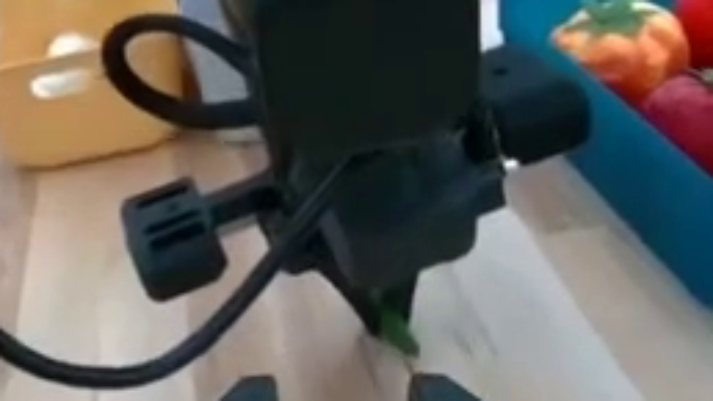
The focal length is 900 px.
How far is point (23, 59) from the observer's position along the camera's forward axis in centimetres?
69.1

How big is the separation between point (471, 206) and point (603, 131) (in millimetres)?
180

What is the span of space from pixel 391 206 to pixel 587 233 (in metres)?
0.20

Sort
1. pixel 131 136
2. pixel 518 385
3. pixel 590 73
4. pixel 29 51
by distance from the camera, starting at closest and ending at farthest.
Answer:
pixel 518 385 → pixel 590 73 → pixel 131 136 → pixel 29 51

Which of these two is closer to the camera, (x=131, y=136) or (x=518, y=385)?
(x=518, y=385)

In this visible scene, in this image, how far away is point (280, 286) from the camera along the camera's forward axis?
0.44 meters

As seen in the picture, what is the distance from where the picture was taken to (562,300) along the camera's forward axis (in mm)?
414

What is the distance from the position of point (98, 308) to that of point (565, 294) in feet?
0.74

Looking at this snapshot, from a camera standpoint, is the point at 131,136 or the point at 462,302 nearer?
the point at 462,302

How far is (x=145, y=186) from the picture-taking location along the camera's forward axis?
545 millimetres

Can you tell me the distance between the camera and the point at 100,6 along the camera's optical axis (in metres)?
0.70

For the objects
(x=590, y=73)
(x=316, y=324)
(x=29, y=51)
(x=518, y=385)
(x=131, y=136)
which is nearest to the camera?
(x=518, y=385)

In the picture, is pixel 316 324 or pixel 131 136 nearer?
pixel 316 324

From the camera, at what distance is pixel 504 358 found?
15.18 inches

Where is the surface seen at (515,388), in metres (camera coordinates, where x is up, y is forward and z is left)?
(-0.077, 0.369, -0.064)

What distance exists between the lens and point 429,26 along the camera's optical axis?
235mm

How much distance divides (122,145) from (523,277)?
0.28 m

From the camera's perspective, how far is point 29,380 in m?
0.40

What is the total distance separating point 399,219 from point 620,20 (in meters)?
0.27

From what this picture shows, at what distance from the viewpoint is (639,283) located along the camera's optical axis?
419mm

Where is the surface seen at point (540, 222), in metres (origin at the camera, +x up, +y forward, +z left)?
(-0.012, 0.468, -0.092)

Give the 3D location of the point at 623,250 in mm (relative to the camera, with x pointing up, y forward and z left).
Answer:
(-25, 443, -126)

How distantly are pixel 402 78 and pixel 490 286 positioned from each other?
0.679 feet
